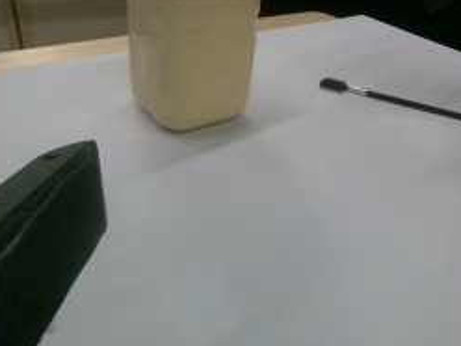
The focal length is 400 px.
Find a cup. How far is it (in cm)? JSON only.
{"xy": [192, 45], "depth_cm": 27.7}
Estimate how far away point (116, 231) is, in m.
0.227
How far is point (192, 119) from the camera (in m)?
0.311
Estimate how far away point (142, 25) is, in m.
0.291
